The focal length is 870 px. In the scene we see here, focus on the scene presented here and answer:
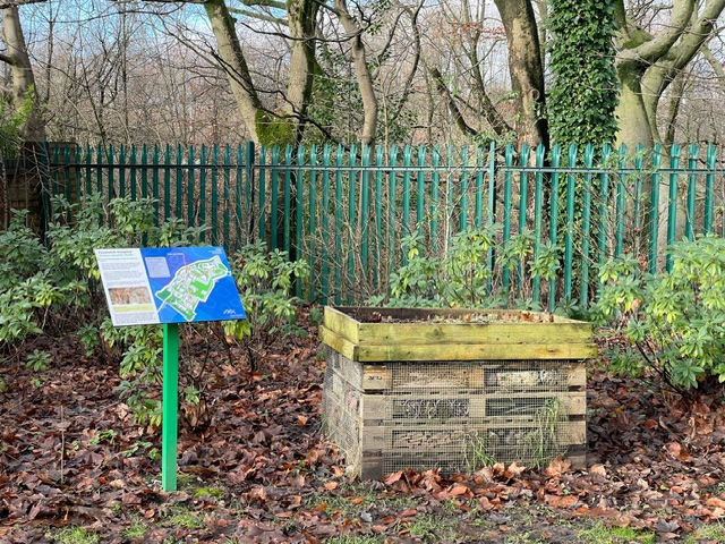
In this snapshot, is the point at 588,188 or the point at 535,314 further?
the point at 588,188

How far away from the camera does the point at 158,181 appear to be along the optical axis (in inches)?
396

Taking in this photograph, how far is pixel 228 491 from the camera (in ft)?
15.3

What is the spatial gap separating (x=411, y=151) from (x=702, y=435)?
4.70 meters

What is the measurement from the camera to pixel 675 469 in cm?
523

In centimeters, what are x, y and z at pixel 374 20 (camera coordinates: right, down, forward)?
(18, -385, 1328)

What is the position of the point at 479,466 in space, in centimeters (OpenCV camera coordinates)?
(68, 112, 499)

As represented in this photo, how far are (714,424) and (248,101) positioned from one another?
818 centimetres

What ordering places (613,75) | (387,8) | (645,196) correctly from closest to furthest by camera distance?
1. (645,196)
2. (613,75)
3. (387,8)

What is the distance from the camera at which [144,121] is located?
1966 cm

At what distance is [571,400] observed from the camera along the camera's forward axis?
16.6ft

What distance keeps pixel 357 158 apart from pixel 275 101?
9.04 metres

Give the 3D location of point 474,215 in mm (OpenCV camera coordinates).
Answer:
(1193, -600, 9258)

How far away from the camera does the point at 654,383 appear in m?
6.47

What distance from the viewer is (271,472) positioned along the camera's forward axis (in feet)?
16.4

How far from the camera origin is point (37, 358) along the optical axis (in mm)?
6883

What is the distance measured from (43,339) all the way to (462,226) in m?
4.25

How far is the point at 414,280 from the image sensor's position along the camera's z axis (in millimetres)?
6832

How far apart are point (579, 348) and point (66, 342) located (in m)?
4.99

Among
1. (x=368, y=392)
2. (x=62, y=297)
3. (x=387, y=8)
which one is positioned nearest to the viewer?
(x=368, y=392)

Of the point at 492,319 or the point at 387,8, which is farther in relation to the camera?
the point at 387,8

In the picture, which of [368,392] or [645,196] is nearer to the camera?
[368,392]

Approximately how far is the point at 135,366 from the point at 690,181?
19.8 ft
